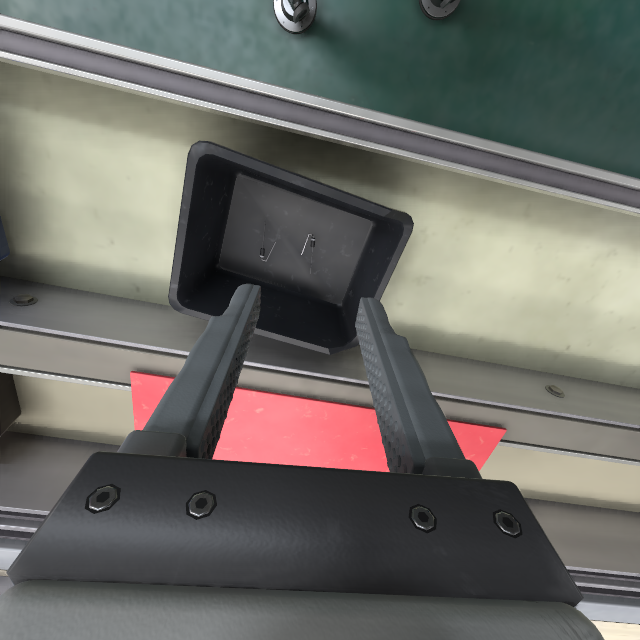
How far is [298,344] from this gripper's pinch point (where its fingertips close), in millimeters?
98

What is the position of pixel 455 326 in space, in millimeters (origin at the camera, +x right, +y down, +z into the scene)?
(139, 7, 332)

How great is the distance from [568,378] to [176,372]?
1.336 feet

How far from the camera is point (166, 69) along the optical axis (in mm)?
179

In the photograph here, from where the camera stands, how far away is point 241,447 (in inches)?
11.83

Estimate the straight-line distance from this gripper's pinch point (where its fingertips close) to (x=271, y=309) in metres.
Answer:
0.12

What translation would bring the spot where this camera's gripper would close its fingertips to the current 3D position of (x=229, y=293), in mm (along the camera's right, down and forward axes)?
(-72, -15, 108)

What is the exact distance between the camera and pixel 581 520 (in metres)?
0.48

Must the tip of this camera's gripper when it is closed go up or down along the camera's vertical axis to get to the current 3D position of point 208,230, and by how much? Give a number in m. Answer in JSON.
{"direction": "up", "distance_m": 0.062}

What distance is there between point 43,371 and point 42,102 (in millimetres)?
205

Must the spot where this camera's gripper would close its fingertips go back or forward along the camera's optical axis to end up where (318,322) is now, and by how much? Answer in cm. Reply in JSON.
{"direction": "forward", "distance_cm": 11.8}

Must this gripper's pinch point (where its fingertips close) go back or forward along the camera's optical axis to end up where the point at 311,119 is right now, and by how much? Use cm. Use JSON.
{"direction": "forward", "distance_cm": 2.6}

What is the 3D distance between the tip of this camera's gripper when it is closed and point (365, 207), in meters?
0.09

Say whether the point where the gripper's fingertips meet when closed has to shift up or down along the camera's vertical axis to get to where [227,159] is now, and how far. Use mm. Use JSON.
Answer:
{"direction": "up", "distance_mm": 91}

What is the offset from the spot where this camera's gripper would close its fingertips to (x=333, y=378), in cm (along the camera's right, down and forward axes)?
(1.7, 5.7, 10.7)

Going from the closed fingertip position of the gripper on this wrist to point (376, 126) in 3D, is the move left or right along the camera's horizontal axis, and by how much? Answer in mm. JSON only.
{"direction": "right", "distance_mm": 40}

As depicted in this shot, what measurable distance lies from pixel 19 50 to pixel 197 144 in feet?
0.33

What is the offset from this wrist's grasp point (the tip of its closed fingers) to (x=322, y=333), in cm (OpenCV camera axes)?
(0.8, 1.9, 10.7)

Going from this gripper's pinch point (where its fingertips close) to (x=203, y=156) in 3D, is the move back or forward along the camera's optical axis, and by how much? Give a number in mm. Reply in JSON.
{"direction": "forward", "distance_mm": 30}

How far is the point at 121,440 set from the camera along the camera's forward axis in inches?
16.85
